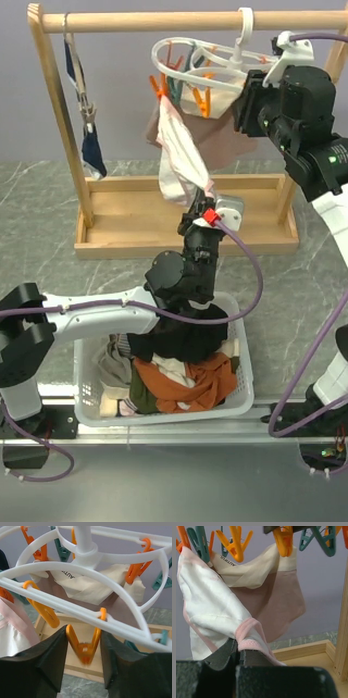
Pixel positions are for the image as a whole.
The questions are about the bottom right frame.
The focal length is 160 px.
How much distance lies between the spot at [241, 618] and the whitish pink-edged fabric underwear at [213, 610], point to point in mm? Reply in plain English.
Answer:
The distance from the spot at [241, 618] to the whitish pink-edged fabric underwear at [213, 610] is 33 mm.
I'd like the distance from the camera to the spot at [185, 560]. Report lengths in mm. Reply in plain English.
Answer:
The spot at [185, 560] sits 172 mm from the camera.
What's the depth of the whitish pink-edged fabric underwear at [213, 610] in this frame in mm? Reply in plain English.
Answer:
Measured from the camera, the whitish pink-edged fabric underwear at [213, 610] is 139 mm away.
dist the spot at [192, 613] to the spot at [292, 616] in mm? Reply in plain English.
Answer:
The segment joining the spot at [192, 613] and the spot at [292, 616] has a length of 263 mm.
How far away from the viewer does the spot at [292, 616] sit in mm? Reply in plain English.
Answer:
The z-distance from the camera to the spot at [292, 616] is 371 mm.
Distance from camera to the spot at [341, 656] minus distance to the spot at [197, 586]: what is it in mm? Reply in plain English.
Answer:
With the spot at [197, 586] set to zero depth, the spot at [341, 656] sits at 303 mm.
